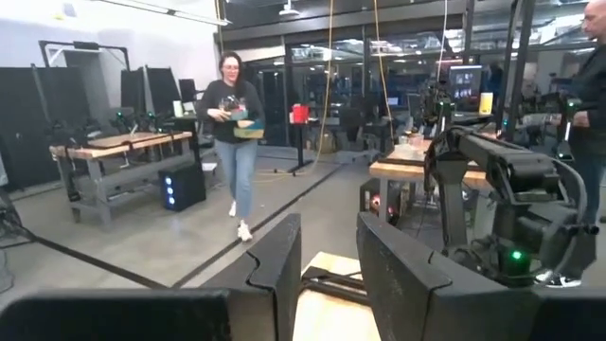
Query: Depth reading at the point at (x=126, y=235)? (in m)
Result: ~3.24 m.
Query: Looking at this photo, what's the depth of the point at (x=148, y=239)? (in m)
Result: ~3.13 m.
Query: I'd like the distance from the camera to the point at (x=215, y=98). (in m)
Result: ~2.66 m.
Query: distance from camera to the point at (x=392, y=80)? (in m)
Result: ~4.88 m.
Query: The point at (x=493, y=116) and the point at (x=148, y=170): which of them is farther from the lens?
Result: The point at (x=148, y=170).
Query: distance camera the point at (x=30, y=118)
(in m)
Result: ~4.28 m.
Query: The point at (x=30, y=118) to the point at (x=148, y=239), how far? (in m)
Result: ~2.93 m.
